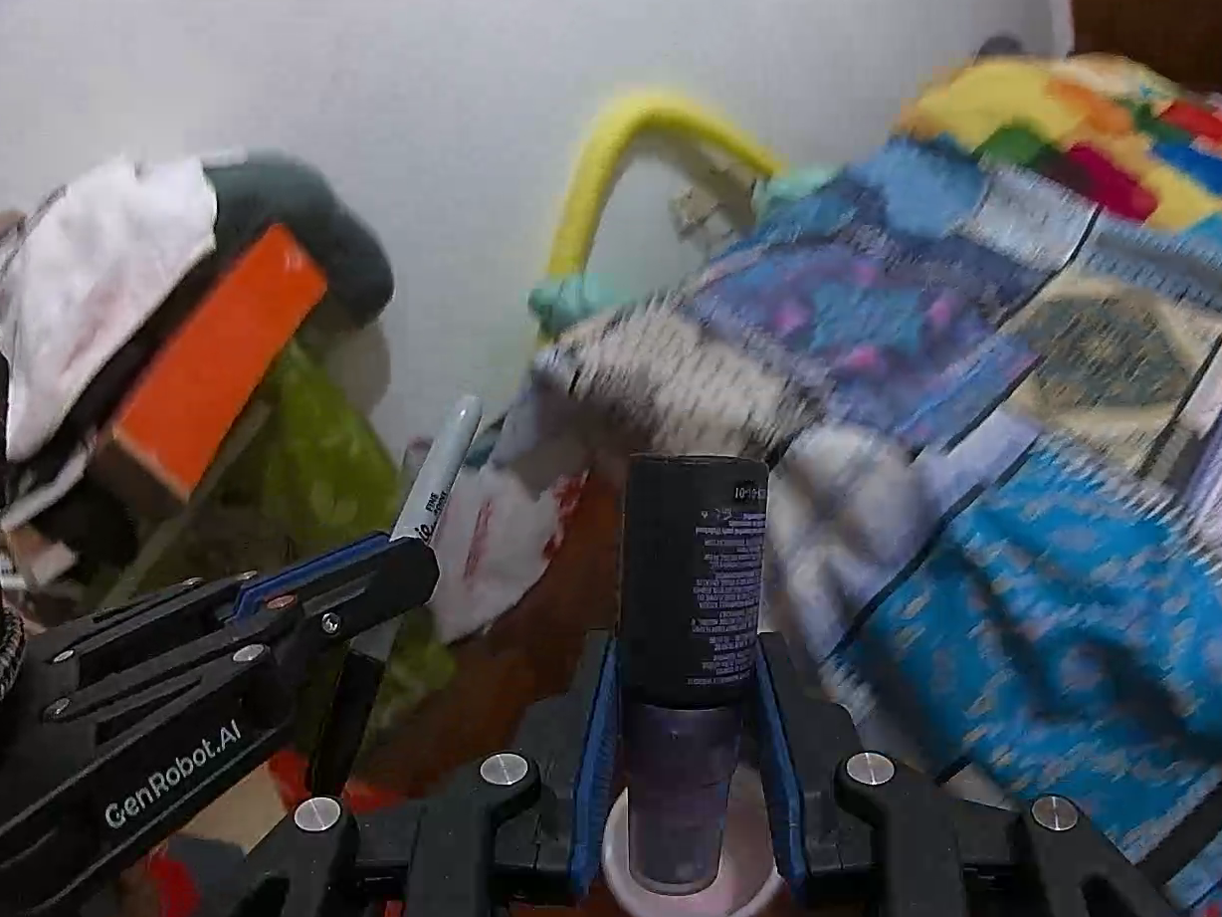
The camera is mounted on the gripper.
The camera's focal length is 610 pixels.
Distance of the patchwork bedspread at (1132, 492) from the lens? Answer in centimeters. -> 31.6 centimeters from the camera.
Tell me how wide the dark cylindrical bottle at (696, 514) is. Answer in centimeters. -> Best guess: 2.4 centimeters.
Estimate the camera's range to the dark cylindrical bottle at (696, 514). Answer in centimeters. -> Roughly 10.3 centimeters.
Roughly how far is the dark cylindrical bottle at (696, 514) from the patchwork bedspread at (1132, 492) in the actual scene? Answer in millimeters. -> They're about 362 millimeters apart.
